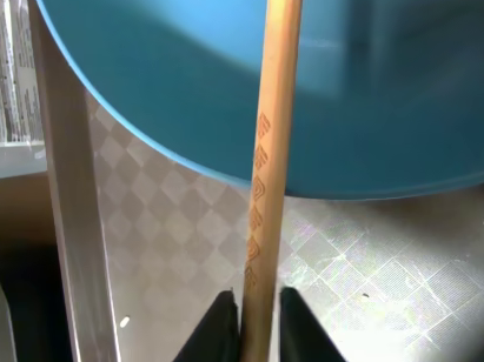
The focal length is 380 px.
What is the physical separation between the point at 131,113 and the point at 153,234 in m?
0.08

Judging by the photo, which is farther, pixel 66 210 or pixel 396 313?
pixel 66 210

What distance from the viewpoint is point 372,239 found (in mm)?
132

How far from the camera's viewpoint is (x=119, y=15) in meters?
0.13

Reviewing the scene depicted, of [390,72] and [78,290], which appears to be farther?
[78,290]

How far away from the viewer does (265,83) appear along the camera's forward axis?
8.3 centimetres

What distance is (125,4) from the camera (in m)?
0.13

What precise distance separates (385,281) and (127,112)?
0.10 m

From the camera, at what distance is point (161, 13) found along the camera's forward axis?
13.8cm

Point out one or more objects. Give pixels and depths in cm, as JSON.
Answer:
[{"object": "wooden chopstick", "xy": [271, 149], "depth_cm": 8.3}, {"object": "blue plate", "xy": [406, 80], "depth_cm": 11.3}]

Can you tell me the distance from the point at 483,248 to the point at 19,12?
207 millimetres

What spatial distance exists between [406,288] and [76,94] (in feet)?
0.54

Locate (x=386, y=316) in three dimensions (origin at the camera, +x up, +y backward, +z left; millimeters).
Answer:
(-48, -132, -51)

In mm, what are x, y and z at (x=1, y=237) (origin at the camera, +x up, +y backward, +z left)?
(-33, -229, 144)

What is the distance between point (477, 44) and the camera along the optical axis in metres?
0.10

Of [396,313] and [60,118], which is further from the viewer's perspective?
[60,118]

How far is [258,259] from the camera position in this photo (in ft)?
0.28

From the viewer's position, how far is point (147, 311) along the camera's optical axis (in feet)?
0.60
